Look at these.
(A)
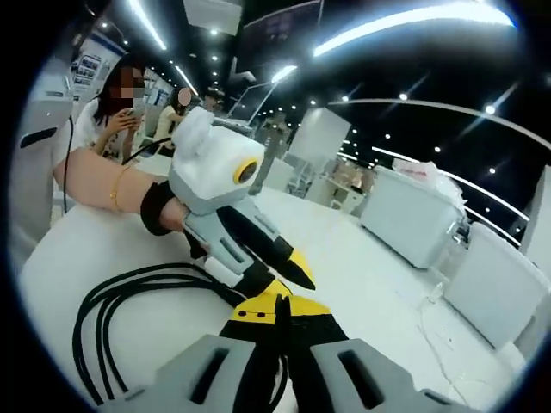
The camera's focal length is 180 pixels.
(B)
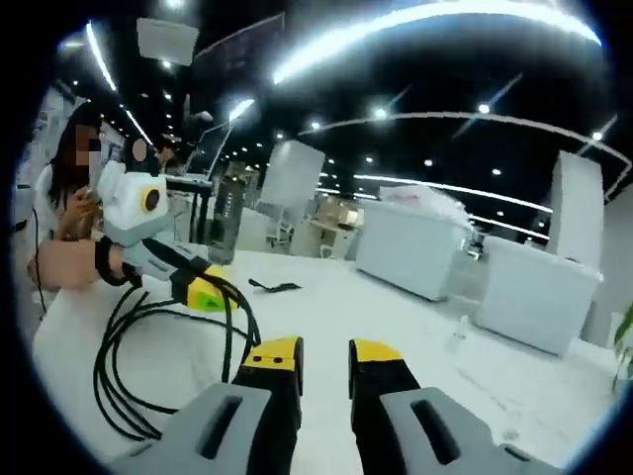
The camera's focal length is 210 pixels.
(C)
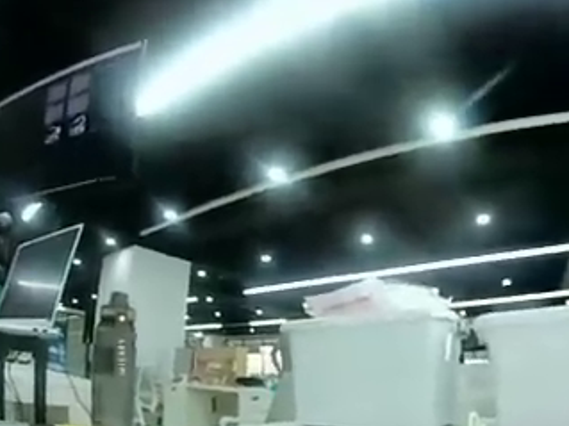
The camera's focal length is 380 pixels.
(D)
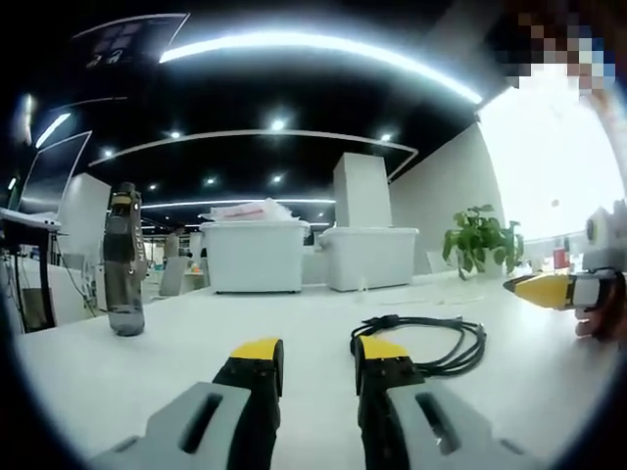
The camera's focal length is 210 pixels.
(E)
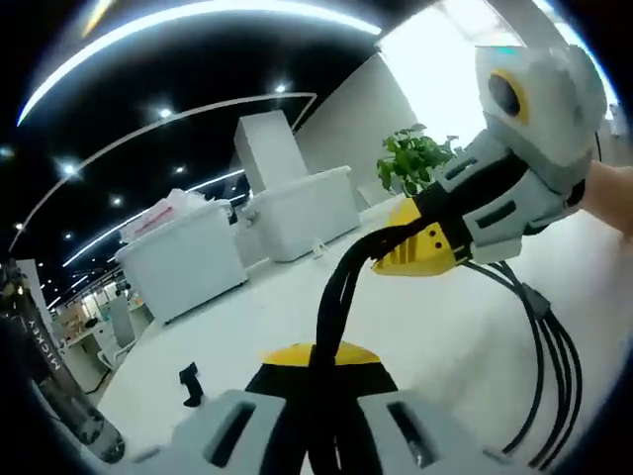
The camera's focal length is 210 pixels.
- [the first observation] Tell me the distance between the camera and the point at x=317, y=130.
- 475.0 centimeters
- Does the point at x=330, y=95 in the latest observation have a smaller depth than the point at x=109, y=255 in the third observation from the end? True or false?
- true
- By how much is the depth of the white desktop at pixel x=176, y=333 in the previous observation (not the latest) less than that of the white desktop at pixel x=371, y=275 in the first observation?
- 8.5 centimeters
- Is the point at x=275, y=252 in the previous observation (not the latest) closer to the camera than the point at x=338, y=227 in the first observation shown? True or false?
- false
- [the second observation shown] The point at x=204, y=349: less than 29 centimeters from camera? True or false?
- true
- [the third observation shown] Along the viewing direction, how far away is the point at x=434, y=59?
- 255.1 centimeters
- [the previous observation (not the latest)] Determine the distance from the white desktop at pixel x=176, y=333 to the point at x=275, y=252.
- 53.0 centimeters
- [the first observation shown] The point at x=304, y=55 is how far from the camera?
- 53.8 centimeters
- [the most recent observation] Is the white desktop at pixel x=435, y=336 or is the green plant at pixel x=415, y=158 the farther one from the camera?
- the green plant
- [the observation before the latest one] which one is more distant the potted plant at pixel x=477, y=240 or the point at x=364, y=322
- the potted plant at pixel x=477, y=240
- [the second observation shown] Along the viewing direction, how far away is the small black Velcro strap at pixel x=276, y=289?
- 41.4 centimeters
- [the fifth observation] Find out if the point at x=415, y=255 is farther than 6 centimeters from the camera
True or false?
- true
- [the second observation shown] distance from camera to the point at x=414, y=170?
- 480.4 centimeters
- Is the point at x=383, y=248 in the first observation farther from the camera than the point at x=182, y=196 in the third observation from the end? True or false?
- false
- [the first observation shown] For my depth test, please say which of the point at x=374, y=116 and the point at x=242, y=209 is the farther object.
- the point at x=374, y=116
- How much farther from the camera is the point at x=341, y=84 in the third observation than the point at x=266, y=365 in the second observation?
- 288.6 centimeters
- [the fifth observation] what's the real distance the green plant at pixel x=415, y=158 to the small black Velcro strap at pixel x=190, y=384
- 92.3 centimeters
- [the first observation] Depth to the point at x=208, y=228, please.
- 14.2 centimeters
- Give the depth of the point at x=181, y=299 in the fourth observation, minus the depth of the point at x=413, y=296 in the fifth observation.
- 33.2 centimeters
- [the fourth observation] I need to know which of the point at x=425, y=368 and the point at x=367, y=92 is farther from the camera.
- the point at x=367, y=92
